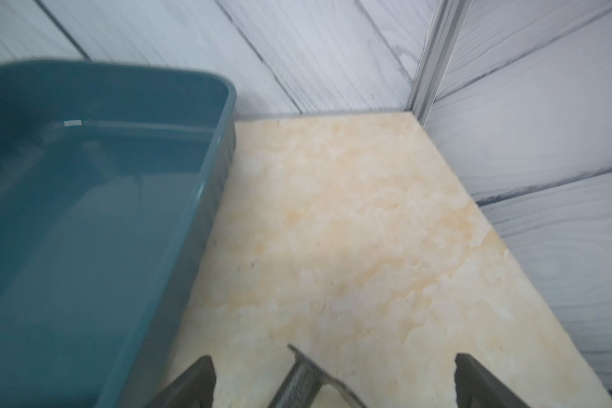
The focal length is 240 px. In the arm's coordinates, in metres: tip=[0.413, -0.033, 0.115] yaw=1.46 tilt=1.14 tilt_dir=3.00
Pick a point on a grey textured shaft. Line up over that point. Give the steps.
Grey textured shaft: pixel (299, 381)
Where the gripper would land: (326, 389)
Offset right in the image: about -0.018 m
Offset up in the image: about -0.001 m
Image right, in the arm's axes = (cos(yaw), sin(yaw)) = (cos(1.46), sin(1.46)) = (0.111, 0.994)
Image up, in the arm's axes = (-sin(yaw), cos(yaw)) = (-0.994, 0.111)
Move = offset right * image right + offset up * image up = -0.018 * (0.111, 0.994) + (-0.001) * (-0.994, 0.111) = (-0.001, -0.018) m
Goal = tip + move = (0.413, -0.033) + (-0.001, -0.018) = (0.412, -0.051) m
Length of the move = sqrt((-0.001)^2 + (-0.018)^2) = 0.018 m
Lined up to begin with (within 0.02 m)? 0.018 < 0.02, so yes
